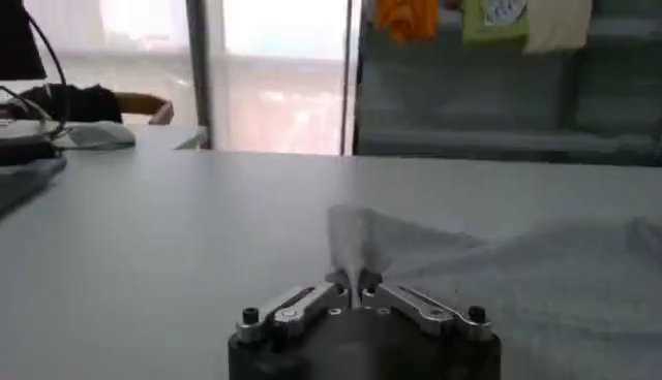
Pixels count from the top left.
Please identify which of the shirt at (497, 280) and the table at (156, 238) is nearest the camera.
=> shirt
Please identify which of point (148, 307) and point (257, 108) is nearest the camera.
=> point (148, 307)
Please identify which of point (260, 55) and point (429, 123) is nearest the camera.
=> point (429, 123)
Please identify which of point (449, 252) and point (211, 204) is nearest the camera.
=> point (449, 252)
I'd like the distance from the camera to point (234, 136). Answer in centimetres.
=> 174.3
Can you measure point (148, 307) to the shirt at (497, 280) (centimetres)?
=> 26.0
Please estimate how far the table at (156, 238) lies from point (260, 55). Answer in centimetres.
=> 146.2
